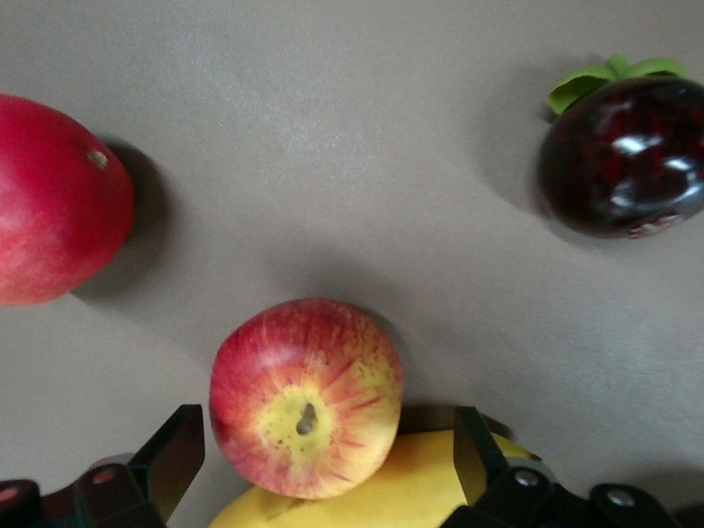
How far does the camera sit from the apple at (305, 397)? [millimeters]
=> About 142 mm.
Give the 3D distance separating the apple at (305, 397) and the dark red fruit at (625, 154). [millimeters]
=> Just about 133 mm.
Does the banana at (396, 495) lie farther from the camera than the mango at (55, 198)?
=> yes
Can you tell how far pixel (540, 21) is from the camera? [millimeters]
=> 179 mm or so.
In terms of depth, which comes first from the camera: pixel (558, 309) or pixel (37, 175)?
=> Pixel (37, 175) is in front.
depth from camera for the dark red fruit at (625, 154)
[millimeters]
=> About 139 mm from the camera.
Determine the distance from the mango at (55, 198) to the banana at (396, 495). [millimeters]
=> Around 170 mm, point to point.
